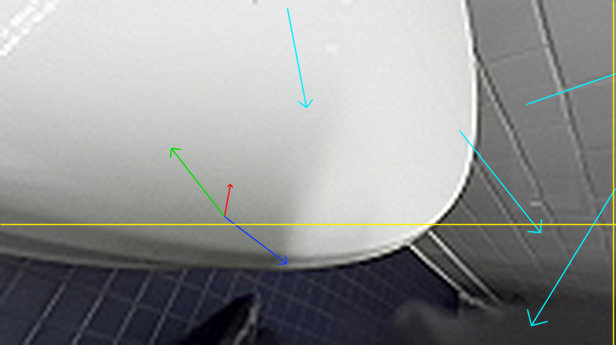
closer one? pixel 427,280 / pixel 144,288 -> Pixel 144,288
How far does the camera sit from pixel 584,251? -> Roughly 33.3 inches
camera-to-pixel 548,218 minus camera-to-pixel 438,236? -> Roughly -10.0 inches
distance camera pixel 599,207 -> Roughly 26.5 inches
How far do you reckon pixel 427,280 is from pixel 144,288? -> Roughly 40.9 inches
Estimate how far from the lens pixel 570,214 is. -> Roughly 28.4 inches
